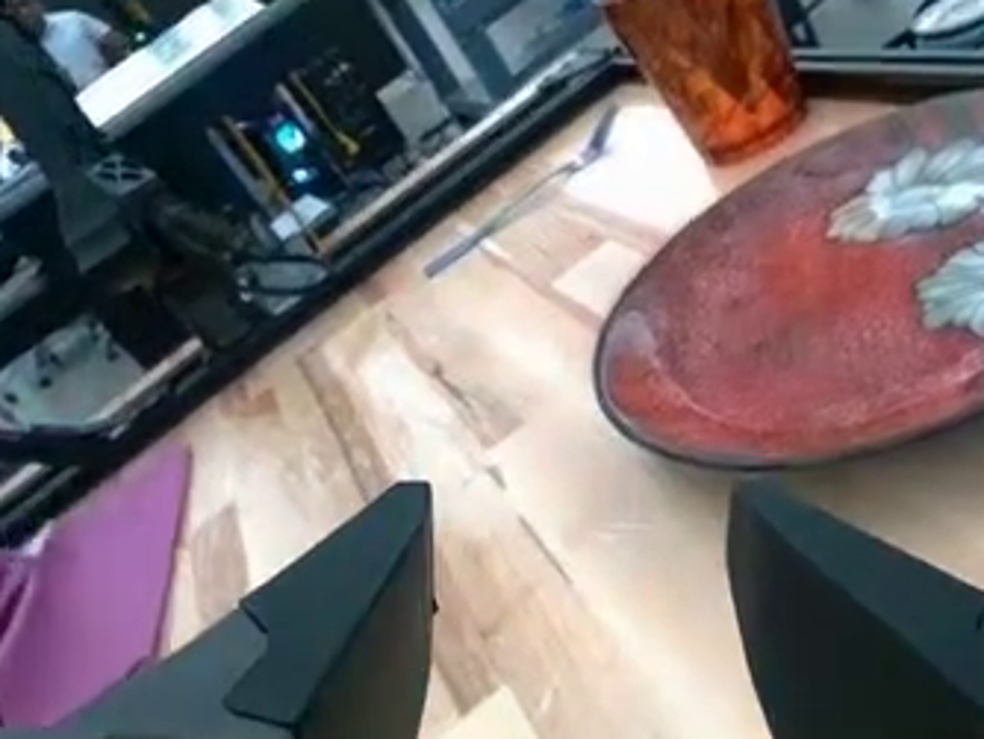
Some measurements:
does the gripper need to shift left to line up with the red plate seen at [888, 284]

No.

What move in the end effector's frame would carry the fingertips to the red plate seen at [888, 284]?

Right 5.4 inches / down 1.7 inches / forward 10.0 inches.

